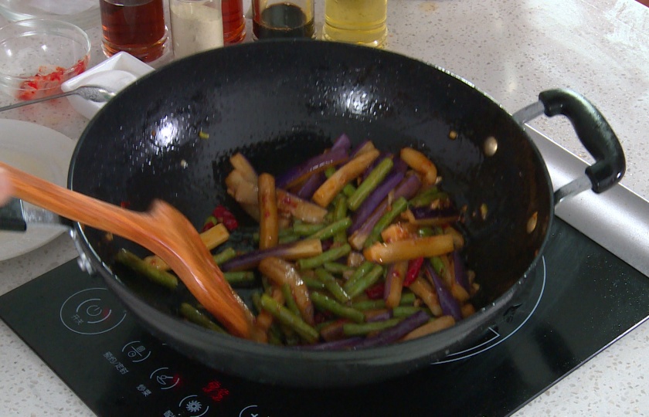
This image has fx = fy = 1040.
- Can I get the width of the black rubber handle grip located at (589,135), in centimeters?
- 2.0 cm
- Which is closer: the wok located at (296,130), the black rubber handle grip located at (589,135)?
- The black rubber handle grip
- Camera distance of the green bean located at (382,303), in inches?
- 27.3 in
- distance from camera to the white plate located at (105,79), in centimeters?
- 79.4 cm
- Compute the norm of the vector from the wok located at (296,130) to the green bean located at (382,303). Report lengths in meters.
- 0.166 m
